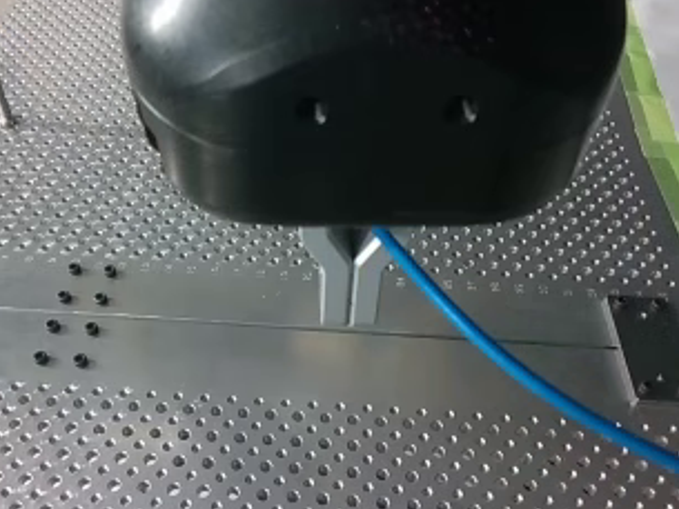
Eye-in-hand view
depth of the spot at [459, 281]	58 centimeters
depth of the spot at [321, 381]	51 centimeters
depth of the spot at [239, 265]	58 centimeters
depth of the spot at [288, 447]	47 centimeters
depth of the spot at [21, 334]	52 centimeters
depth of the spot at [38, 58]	77 centimeters
